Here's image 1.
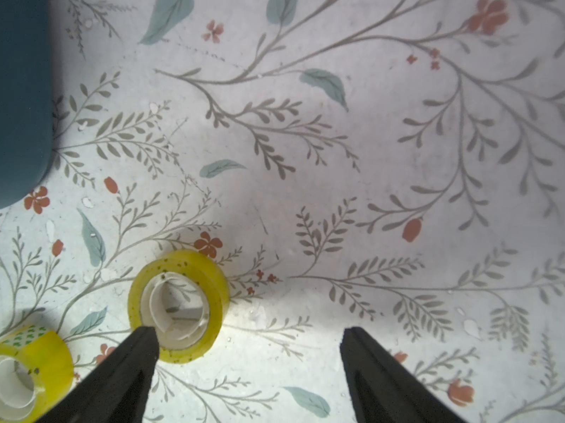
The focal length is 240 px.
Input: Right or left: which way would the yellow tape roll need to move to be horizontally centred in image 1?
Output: right
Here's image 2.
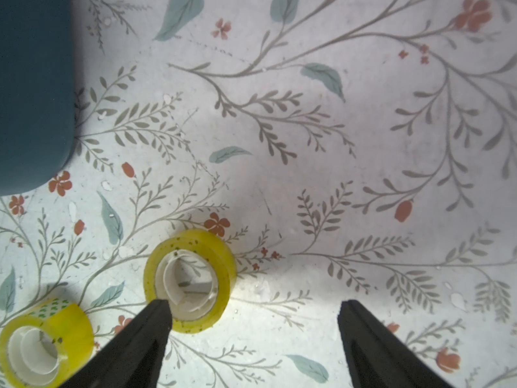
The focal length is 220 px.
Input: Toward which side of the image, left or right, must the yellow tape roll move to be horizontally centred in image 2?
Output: right
